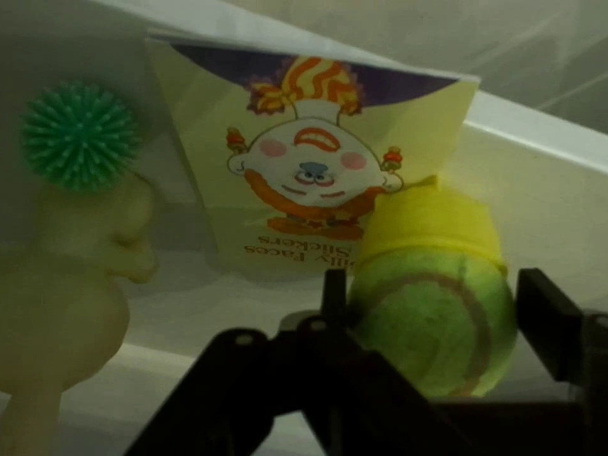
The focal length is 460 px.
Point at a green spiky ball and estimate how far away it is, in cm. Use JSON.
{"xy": [81, 141], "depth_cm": 15.7}
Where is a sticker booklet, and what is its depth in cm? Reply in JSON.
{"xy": [311, 132], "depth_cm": 16.7}
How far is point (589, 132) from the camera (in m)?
0.174
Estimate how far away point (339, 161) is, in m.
0.179
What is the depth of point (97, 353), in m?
0.178
